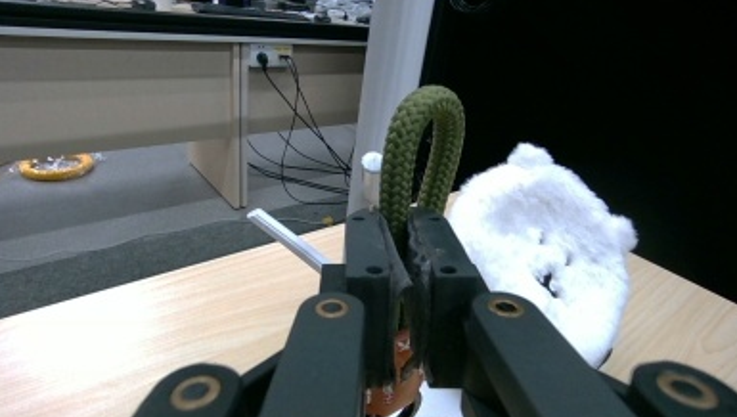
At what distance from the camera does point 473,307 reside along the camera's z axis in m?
0.07

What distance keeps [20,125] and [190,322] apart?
47.04 inches

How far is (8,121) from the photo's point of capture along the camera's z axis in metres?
1.11

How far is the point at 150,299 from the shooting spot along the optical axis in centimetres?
34.9

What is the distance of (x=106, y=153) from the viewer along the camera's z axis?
79.87 inches

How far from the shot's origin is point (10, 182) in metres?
1.66

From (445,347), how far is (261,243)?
1.54 metres

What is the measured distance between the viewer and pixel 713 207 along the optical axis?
0.92 metres

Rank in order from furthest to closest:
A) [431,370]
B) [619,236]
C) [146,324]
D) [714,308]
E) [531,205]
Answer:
[714,308] → [146,324] → [619,236] → [531,205] → [431,370]

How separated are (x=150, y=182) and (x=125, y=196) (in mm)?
149

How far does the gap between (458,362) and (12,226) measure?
1.85 meters

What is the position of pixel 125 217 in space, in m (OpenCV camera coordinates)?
(-0.945, 0.033, 1.577)

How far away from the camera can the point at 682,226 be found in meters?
0.97

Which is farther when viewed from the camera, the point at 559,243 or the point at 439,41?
the point at 439,41

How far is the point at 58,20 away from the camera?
3.318ft

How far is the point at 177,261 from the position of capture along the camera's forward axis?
1.39 metres

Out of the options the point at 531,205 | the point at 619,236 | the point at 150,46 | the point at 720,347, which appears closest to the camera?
the point at 531,205

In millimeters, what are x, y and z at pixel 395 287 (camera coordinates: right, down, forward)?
(5, 16, 83)

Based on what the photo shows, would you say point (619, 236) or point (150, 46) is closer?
point (619, 236)

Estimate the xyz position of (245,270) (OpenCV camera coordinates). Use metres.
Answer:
(-0.120, 0.061, 0.403)

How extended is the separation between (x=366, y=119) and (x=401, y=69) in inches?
0.84

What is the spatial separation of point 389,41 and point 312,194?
5.905 feet

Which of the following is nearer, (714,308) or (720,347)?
(720,347)
